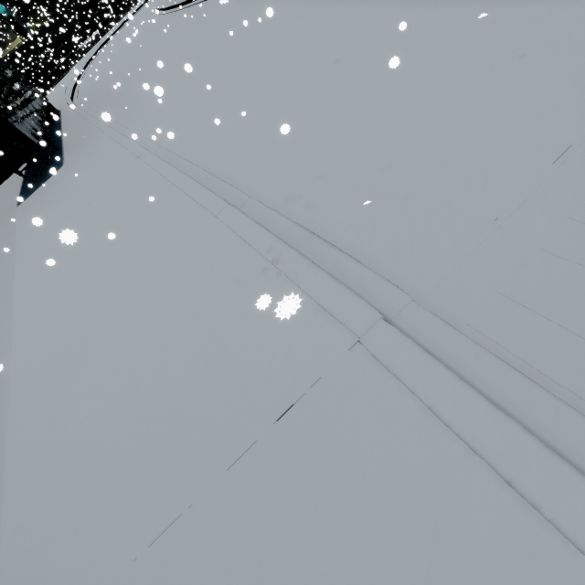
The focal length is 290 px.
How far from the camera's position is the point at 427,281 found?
3250mm

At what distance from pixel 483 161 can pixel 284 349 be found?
3.42 meters

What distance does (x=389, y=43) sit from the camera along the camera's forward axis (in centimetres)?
618

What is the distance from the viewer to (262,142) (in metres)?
6.48

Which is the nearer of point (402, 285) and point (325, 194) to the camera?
point (402, 285)

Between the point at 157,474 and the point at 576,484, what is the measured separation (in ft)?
11.9

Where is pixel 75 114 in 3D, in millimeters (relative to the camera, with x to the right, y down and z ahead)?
(-13557, -11102, 18266)

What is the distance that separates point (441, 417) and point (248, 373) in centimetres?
198

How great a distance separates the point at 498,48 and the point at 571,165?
2.84 metres

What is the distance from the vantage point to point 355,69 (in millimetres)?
6250

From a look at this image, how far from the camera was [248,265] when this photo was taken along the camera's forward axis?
427 centimetres

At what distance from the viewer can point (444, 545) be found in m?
2.00

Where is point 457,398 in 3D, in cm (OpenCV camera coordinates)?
(133, 85, 235)

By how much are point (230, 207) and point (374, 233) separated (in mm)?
2649

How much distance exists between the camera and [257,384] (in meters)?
3.23

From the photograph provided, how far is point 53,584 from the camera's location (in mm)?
3127

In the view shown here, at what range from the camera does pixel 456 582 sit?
6.23ft

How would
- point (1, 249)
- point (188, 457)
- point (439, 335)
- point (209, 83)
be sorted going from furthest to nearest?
1. point (1, 249)
2. point (209, 83)
3. point (188, 457)
4. point (439, 335)

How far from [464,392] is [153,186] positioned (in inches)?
305

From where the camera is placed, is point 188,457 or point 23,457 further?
point 23,457

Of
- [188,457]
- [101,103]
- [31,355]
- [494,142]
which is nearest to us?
[188,457]

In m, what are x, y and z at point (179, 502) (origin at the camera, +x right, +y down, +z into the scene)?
(-1.14, 2.12, 2.96)

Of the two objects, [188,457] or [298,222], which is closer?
[188,457]
